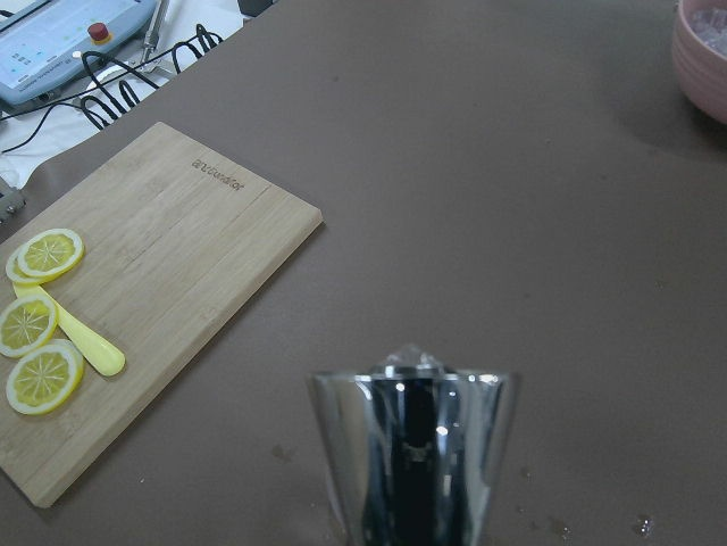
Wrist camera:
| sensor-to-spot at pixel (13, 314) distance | 46 cm |
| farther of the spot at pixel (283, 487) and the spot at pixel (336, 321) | The spot at pixel (336, 321) |
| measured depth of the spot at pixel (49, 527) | 38 cm |
